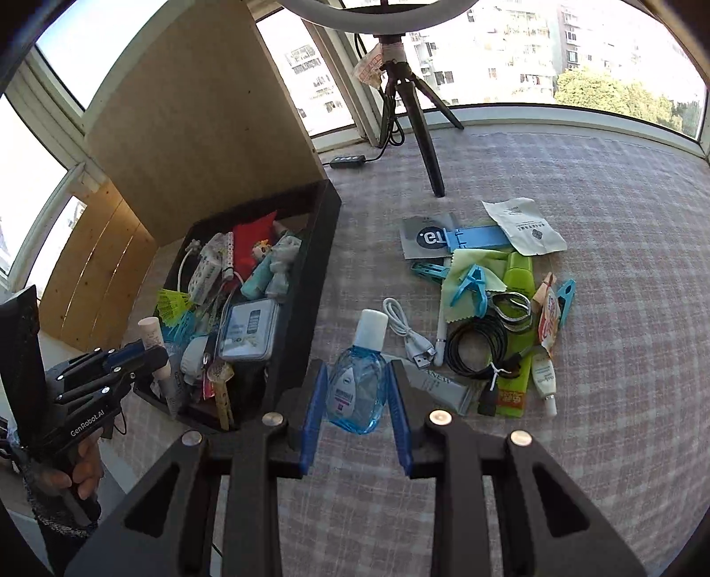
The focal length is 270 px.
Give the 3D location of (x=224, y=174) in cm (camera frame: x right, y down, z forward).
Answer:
(-23.4, -21.6, 41.1)

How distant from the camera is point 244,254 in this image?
13.87 inches

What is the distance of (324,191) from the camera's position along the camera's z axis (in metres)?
0.343

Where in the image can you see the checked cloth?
(598, 399)

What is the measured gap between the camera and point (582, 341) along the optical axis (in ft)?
0.629

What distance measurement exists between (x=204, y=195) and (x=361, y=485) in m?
0.543

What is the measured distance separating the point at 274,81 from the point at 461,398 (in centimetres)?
43.6

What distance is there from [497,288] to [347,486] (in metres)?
0.233

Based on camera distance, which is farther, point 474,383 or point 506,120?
point 506,120

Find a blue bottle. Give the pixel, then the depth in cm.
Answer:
[357, 386], 10.7 cm

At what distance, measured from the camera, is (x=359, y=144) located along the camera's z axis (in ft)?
1.491

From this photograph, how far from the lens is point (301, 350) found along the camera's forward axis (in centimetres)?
28.1

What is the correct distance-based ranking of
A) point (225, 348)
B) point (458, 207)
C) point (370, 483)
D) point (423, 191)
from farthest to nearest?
point (423, 191) > point (458, 207) > point (225, 348) > point (370, 483)

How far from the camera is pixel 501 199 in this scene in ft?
0.968

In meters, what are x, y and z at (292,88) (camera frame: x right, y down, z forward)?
(-0.118, -0.386, 0.391)

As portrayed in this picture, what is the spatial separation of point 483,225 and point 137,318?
2.388 ft

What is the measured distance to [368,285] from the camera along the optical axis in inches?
12.15

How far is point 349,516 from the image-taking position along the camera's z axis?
198 millimetres

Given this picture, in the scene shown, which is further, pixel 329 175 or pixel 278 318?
pixel 329 175
